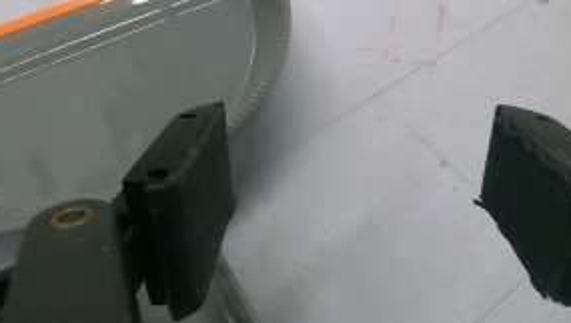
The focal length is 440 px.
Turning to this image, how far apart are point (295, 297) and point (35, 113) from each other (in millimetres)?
141

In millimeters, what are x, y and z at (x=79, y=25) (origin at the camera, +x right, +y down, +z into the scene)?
(-100, -67, 227)

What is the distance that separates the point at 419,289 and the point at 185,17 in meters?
0.170

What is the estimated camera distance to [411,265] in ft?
0.477

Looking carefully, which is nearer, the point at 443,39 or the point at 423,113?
the point at 423,113

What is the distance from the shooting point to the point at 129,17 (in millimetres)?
227

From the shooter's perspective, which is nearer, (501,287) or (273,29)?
(501,287)

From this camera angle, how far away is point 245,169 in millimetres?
174

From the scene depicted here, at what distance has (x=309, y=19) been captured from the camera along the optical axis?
8.60 inches

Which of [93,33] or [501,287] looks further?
[93,33]

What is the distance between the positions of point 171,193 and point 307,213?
0.089m

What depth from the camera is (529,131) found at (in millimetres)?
86

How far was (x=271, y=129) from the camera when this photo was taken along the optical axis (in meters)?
0.184

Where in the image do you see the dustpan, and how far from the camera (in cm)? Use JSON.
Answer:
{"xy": [57, 107], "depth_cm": 20.1}

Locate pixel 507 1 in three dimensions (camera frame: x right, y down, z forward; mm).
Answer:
(112, -81, 211)

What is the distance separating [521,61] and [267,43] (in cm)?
11.6

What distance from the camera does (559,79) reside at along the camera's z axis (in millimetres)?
181

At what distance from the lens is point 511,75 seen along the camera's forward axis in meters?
0.185
